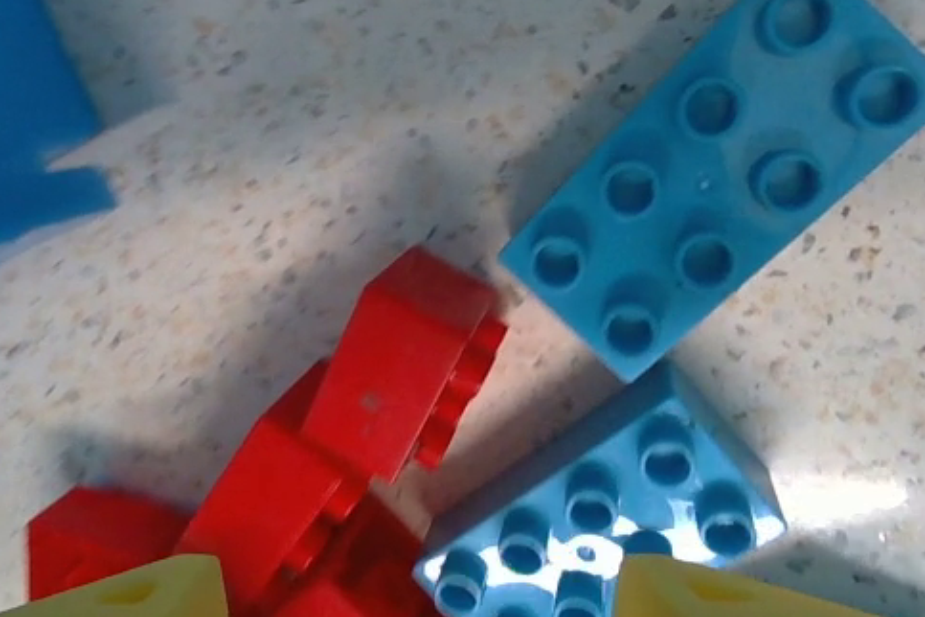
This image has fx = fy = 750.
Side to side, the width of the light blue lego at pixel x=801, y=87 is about 0.03 meters.
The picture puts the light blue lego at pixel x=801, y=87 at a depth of 0.11 meters.
